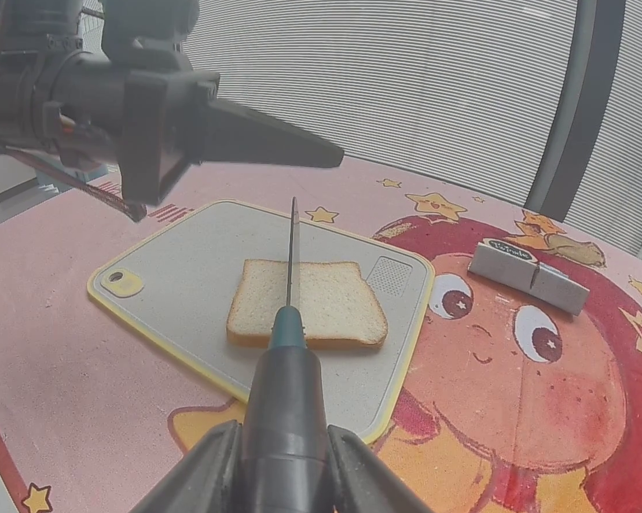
Q: Tell me: the surface at <31, 216> or the surface at <138, 285>, which is nearer the camera?
A: surface at <138, 285>
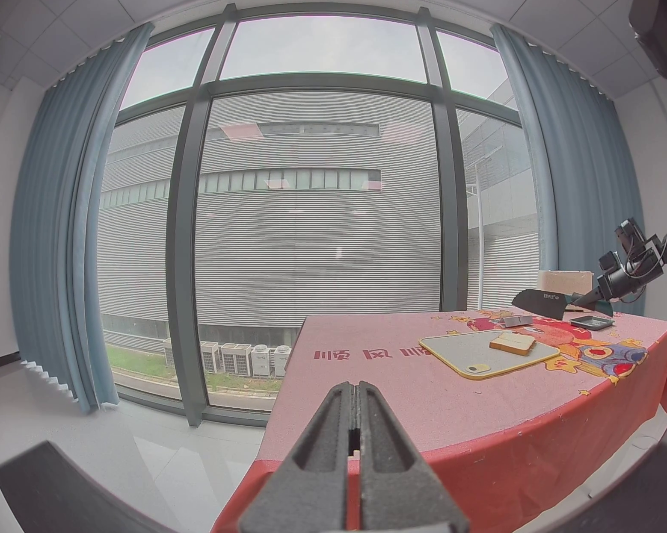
Q: Tell me: the surface at <184, 231> or the surface at <422, 412>, which is nearer the camera?
A: surface at <422, 412>
